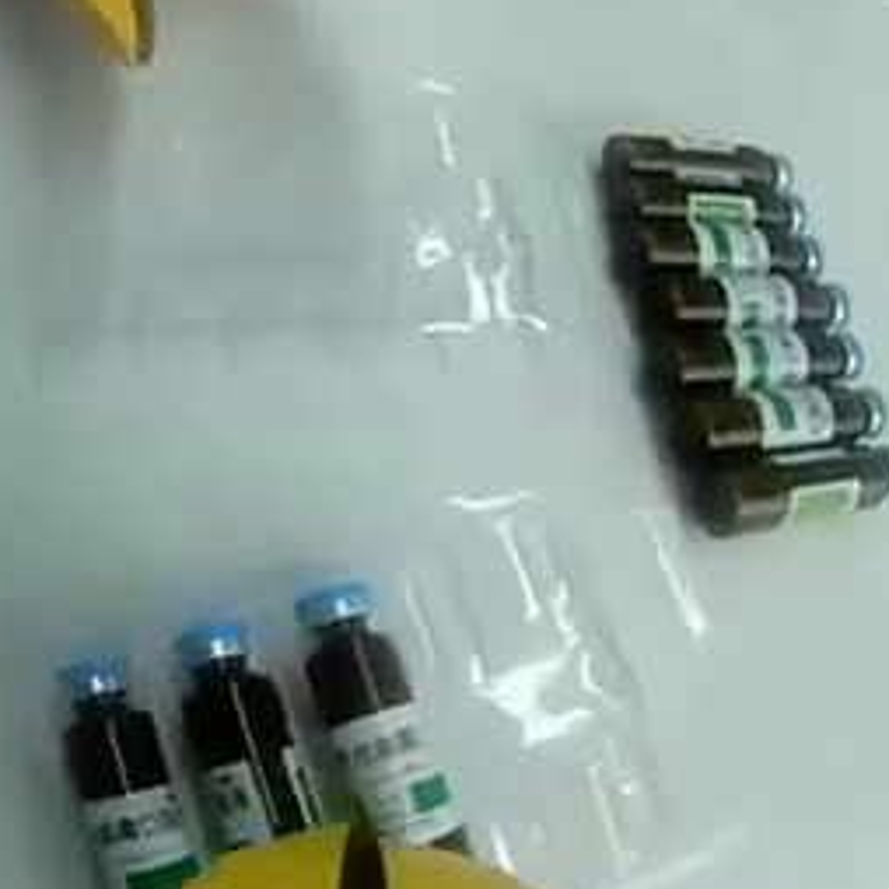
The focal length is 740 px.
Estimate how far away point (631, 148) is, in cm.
20.2
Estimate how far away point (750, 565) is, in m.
0.17
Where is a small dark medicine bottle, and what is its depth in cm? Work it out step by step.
Position in the image: (355, 666)
Opposite edges: (332, 745), (414, 712)
Apparent size = √((414 − 332)² + (745 − 712)²) = 88 px
Actual size ≈ 1.7 cm
Depth = focal length × actual size ÷ apparent size = 740 × 1.7 ÷ 88 = 14.3 cm
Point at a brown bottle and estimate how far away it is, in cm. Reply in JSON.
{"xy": [764, 421], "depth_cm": 16.7}
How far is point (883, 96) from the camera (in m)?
0.28
